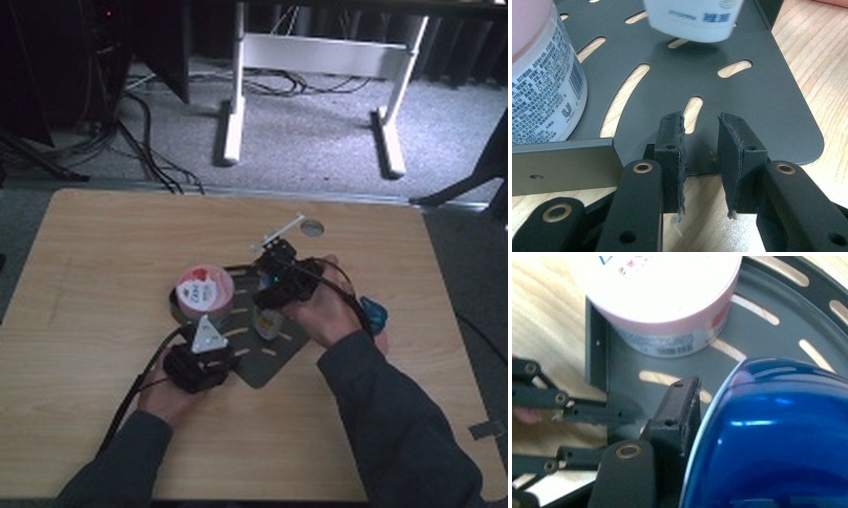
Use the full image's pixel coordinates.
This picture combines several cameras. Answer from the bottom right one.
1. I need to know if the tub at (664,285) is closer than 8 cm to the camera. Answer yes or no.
no
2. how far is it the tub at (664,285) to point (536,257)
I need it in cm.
It's about 14.9 cm.
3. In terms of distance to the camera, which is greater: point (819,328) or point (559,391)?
Point (819,328) is further.
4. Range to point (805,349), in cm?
Close to 22.0 cm.
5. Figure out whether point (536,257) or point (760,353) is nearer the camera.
Looks like point (760,353).
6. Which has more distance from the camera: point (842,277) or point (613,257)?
Point (842,277) is farther.
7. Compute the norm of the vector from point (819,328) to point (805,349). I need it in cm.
It comes to 2.0 cm.
